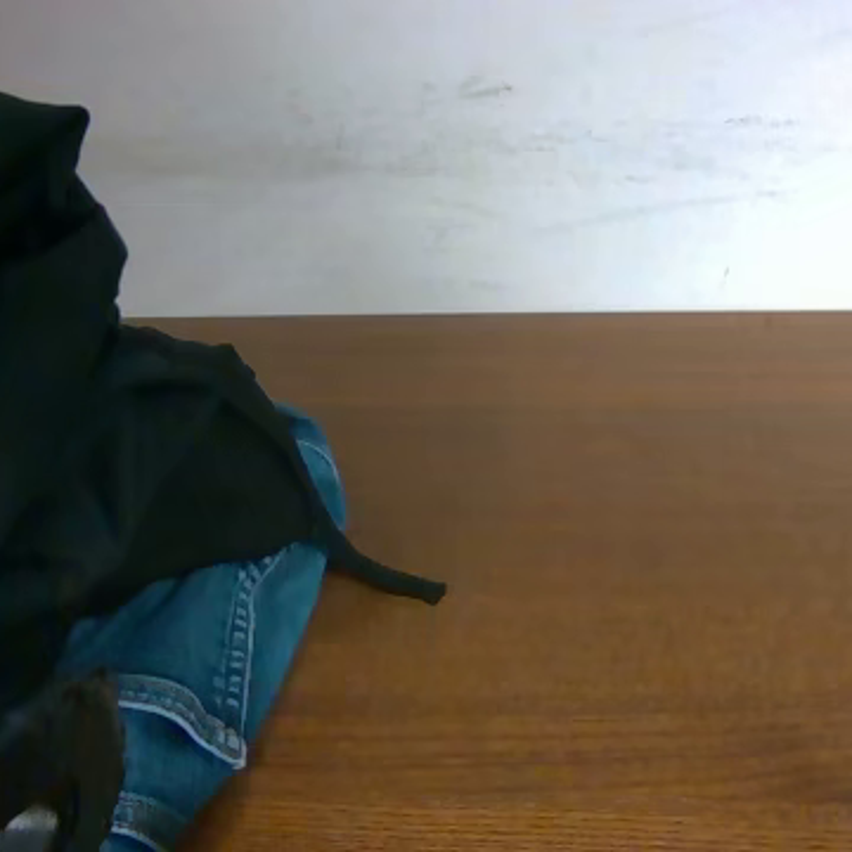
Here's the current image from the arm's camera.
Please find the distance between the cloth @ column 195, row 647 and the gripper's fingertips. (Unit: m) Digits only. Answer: 0.233
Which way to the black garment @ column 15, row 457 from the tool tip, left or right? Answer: left
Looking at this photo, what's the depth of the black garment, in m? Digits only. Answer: 0.205
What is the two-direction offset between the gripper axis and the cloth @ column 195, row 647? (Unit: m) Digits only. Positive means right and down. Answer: -0.116, 0.131
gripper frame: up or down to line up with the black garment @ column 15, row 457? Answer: down
